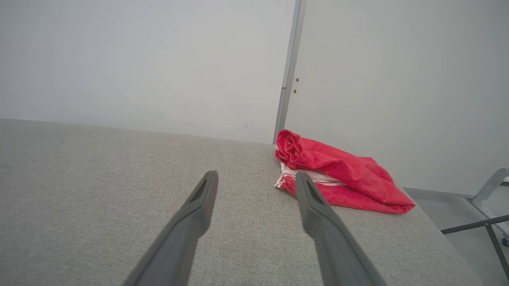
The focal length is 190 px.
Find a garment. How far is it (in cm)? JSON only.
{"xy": [342, 175], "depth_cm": 30.6}
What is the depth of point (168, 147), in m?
0.38
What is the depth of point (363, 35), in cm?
60.5
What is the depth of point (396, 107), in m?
0.70
